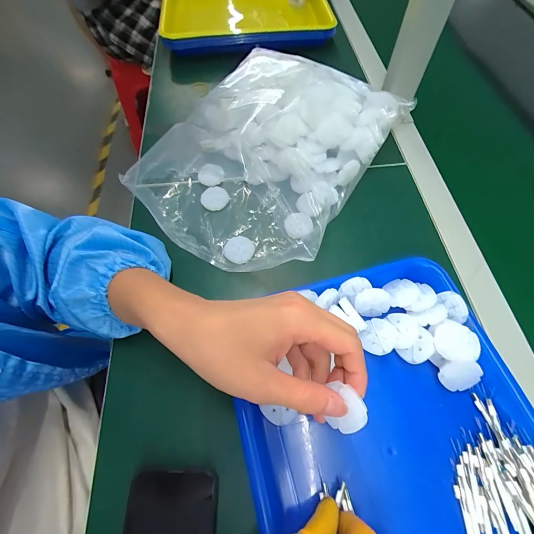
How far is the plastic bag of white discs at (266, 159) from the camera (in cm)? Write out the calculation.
Edge pixels: (318, 62), (191, 254)
Real size ≈ 31.4 cm
Size in the image = √((318 - 191)² + (254 - 62)²) = 230 px
Focal length ≈ 300 px
Depth = focal length · real size / size in the image = 300 · 31.4 / 230 = 41.0 cm
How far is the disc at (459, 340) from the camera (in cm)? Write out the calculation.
Edge pixels: (433, 340), (479, 340)
Real size ≈ 4.1 cm
Size in the image = 479 - 433 = 46 px
Depth = focal length · real size / size in the image = 300 · 4.1 / 46 = 26.7 cm
